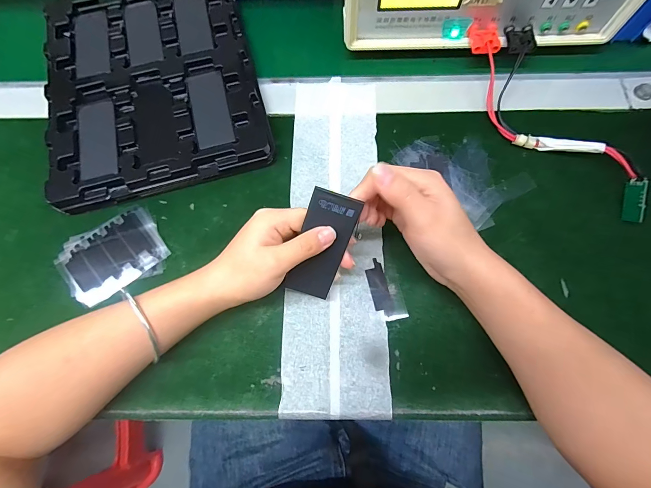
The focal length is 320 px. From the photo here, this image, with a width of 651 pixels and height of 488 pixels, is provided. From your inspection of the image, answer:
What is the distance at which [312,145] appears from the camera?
34.5 cm

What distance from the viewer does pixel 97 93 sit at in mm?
345

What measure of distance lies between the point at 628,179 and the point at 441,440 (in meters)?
0.39

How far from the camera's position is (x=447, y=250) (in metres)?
0.22

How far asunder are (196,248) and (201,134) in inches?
4.61

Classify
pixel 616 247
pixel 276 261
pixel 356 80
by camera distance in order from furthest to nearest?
pixel 356 80
pixel 616 247
pixel 276 261

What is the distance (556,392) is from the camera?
0.760ft

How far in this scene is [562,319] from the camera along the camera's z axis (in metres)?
0.22

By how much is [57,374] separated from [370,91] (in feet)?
1.23

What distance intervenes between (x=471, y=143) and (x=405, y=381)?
0.805 ft

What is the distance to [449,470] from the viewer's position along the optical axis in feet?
1.43

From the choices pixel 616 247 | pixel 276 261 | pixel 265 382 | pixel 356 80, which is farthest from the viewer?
pixel 356 80

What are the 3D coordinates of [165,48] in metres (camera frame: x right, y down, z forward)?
(-0.179, -0.219, 0.362)

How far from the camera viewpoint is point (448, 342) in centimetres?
28.1

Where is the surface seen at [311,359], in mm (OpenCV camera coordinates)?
(-12, 100, 280)

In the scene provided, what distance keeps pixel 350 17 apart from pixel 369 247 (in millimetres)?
232

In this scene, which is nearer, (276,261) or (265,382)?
(276,261)

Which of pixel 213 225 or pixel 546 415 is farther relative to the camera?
pixel 213 225

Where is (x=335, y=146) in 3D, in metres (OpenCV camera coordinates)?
(0.010, -0.104, 0.344)

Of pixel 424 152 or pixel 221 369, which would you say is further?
pixel 424 152

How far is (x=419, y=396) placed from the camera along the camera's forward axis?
0.27 m

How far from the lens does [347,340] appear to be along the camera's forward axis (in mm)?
284

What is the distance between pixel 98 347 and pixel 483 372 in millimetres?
302
